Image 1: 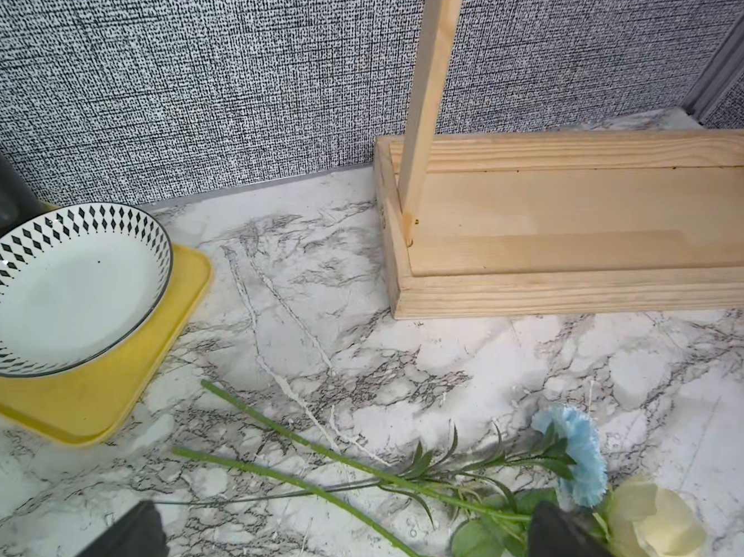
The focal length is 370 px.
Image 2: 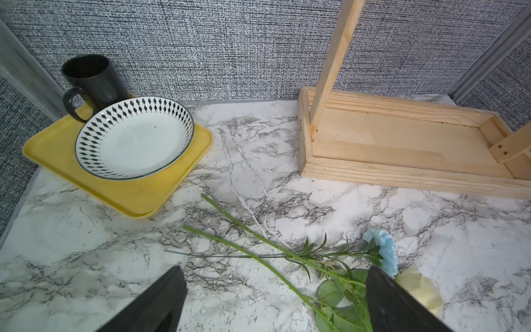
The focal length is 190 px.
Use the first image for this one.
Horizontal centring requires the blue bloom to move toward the left.
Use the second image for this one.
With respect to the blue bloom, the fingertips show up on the left side of the frame.
